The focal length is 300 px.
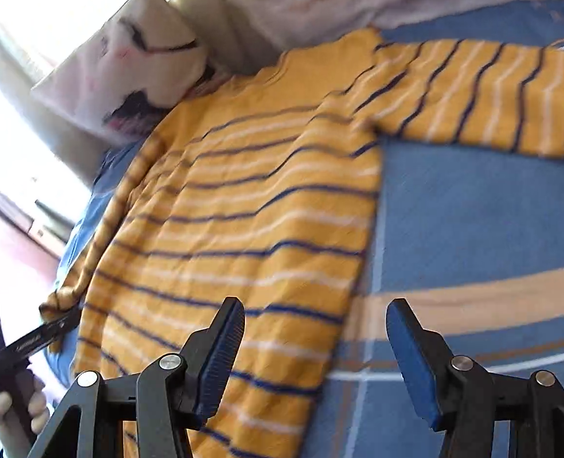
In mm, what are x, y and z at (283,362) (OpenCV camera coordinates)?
(0, 69, 144)

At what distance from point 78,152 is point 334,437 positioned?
2.786 feet

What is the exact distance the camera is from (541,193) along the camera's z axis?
0.12m

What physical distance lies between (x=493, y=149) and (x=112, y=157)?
818mm

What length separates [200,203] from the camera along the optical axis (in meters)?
0.29

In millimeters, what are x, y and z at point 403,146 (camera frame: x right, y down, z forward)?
(85, -58, 193)

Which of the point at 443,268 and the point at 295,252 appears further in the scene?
the point at 295,252

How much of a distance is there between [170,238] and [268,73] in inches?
9.92

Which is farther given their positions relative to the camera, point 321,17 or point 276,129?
point 321,17

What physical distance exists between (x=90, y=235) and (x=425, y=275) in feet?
1.92

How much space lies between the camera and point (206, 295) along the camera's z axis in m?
0.22

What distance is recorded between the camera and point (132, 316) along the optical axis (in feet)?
0.86

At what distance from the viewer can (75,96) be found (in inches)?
16.83

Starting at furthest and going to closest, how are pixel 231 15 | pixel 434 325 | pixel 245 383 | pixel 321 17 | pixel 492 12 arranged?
pixel 231 15 → pixel 321 17 → pixel 492 12 → pixel 245 383 → pixel 434 325

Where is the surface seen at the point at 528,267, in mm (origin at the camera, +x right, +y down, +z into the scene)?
(117, 19, 107)

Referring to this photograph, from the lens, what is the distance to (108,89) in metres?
0.41

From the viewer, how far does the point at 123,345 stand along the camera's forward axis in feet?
0.81

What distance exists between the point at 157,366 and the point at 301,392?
0.298 feet

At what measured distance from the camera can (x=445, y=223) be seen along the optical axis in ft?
0.48

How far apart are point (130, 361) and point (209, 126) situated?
287mm

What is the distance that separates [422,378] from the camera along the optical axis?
0.227 ft

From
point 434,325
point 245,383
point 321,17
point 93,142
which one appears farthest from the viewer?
point 93,142

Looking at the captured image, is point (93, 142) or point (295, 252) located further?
point (93, 142)
